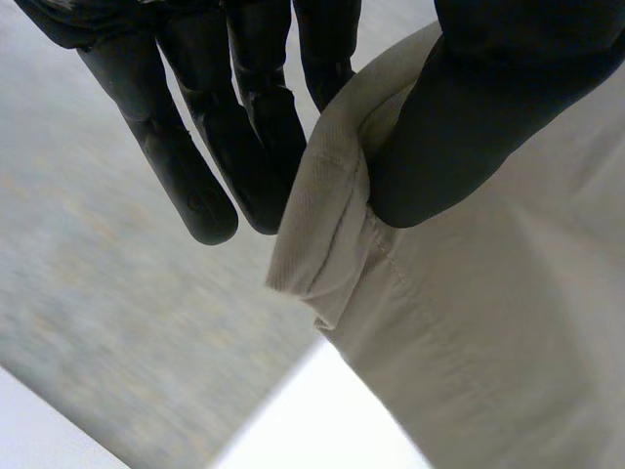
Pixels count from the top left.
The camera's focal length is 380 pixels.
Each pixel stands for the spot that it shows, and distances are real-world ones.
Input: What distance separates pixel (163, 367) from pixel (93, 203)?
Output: Approximately 31.3 cm.
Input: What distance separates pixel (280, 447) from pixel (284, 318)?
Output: Approximately 23.0 cm.
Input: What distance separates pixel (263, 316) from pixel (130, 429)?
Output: Approximately 30.1 cm.
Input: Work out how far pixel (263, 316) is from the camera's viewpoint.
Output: Its depth is about 71.9 cm.
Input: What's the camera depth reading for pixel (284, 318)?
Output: Somewhere near 72.7 cm.
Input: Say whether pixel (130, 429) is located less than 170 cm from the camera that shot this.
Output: Yes
